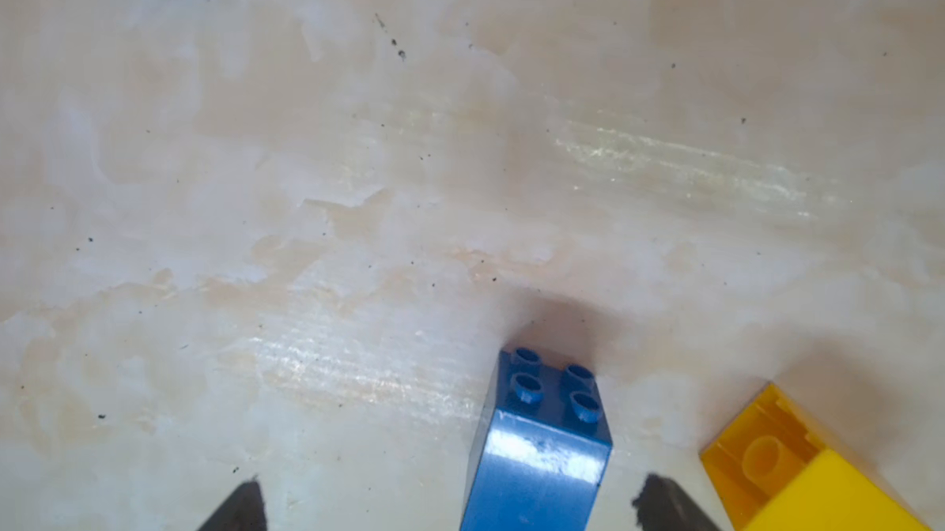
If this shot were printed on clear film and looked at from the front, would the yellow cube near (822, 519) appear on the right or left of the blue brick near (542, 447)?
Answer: Right.
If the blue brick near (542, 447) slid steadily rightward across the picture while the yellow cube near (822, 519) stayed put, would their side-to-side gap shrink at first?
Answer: Yes.
